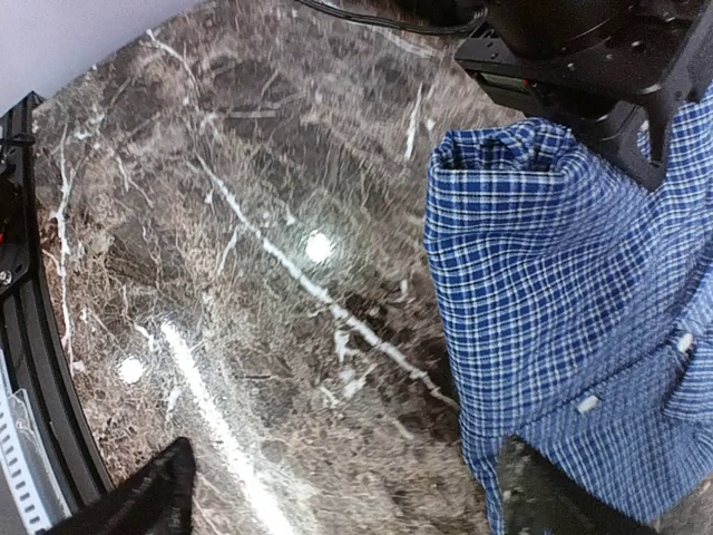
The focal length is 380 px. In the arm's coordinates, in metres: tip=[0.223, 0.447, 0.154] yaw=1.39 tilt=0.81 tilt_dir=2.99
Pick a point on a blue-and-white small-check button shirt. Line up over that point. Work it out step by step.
Blue-and-white small-check button shirt: at (546, 280)
Where the gripper would land: (355, 431)
Error right in the image ≈ 0.082 m
Error up in the image ≈ 0.063 m
Image right, in the arm's axes = (cos(yaw), sin(yaw)) = (cos(1.39), sin(1.39)) = (0.180, 0.984)
Image up, in the arm's axes = (-sin(yaw), cos(yaw)) = (-0.984, 0.180)
Move = error right * image right + error up * image up = 0.082 * (0.180, 0.984) + 0.063 * (-0.984, 0.180) = (-0.047, 0.092) m
Target = tip + move = (0.223, 0.447) + (-0.047, 0.092) = (0.176, 0.539) m
Length of the move = sqrt((-0.047)^2 + 0.092^2) = 0.103 m
Lined up before moving (within 0.02 m)? 0.103 >= 0.02, so no
